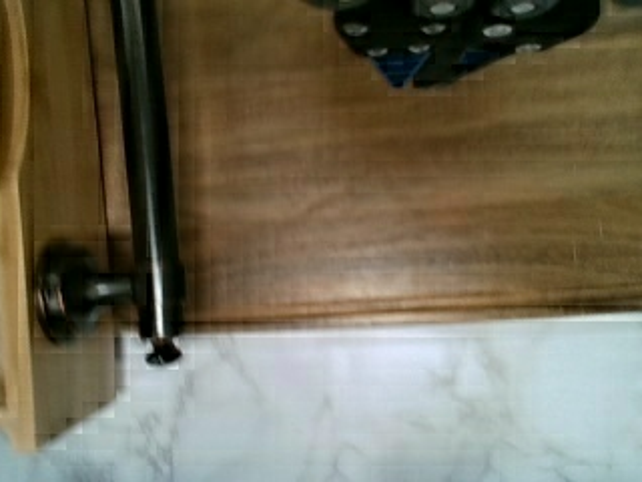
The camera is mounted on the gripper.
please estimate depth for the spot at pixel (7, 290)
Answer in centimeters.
Looks like 26.0 centimeters.
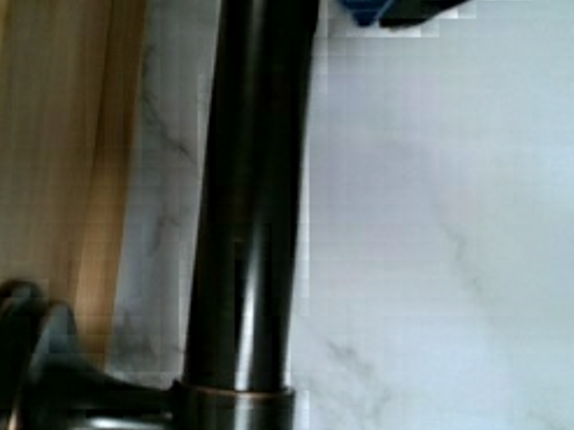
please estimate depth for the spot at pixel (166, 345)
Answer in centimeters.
Looks like 22.1 centimeters.
